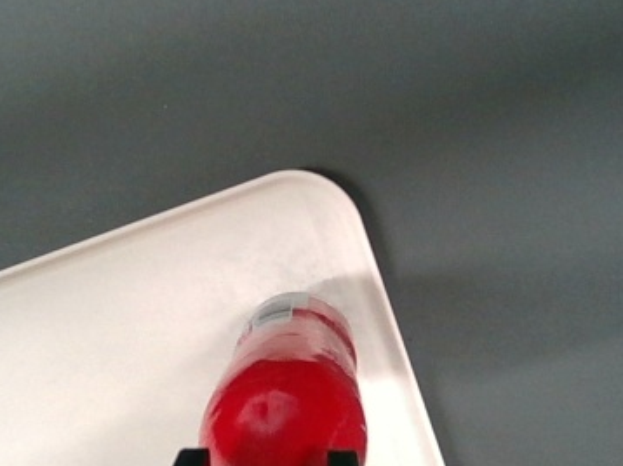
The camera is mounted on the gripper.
Tell me how far into the scene the surface at column 491, row 226 sits, measured from the camera. Roughly is fine.

13 inches.

What's the distance from my viewpoint to the surface at column 73, row 186? Roughly is fine.

13 inches.

Tell me how far it is between the surface at column 515, row 115 and the surface at column 73, row 186. Roughly is fine.

9 inches.

dist the surface at column 406, row 414 to the surface at column 21, row 206? Roughly is fine.

9 inches.

